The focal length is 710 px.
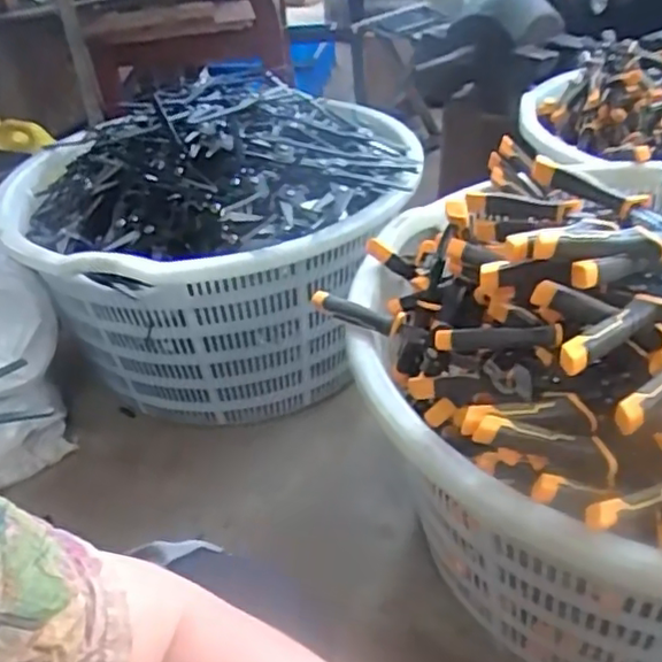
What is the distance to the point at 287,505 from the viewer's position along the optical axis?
999 millimetres

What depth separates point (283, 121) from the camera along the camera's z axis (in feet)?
3.688

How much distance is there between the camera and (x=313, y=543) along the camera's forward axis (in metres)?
0.956

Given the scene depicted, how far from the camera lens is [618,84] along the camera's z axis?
119.5 cm

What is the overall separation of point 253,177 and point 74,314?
327 millimetres

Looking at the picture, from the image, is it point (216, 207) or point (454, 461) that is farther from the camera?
point (216, 207)

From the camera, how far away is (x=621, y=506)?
0.464m

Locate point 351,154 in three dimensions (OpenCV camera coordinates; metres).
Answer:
(0.029, -0.251, 1.016)

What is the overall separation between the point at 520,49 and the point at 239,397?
92.2 cm

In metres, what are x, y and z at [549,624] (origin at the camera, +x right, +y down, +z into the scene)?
(0.195, 0.262, 0.627)

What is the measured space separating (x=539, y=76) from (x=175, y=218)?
920mm

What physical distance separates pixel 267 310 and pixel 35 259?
305mm

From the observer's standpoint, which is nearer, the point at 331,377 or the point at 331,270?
the point at 331,270

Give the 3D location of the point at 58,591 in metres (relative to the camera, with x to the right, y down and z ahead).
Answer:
(-0.095, 0.091, 0.246)

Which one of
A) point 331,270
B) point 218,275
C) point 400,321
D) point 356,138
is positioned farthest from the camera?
point 356,138

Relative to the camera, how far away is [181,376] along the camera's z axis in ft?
3.283

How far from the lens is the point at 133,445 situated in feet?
3.585

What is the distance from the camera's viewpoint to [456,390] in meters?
0.649

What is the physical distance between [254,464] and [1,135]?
104.1 centimetres

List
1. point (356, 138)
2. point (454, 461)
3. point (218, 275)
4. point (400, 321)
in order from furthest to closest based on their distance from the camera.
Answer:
point (356, 138) → point (218, 275) → point (400, 321) → point (454, 461)

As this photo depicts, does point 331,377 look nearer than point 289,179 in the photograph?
No

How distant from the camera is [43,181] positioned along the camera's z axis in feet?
4.137

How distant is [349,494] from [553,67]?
98.3 centimetres
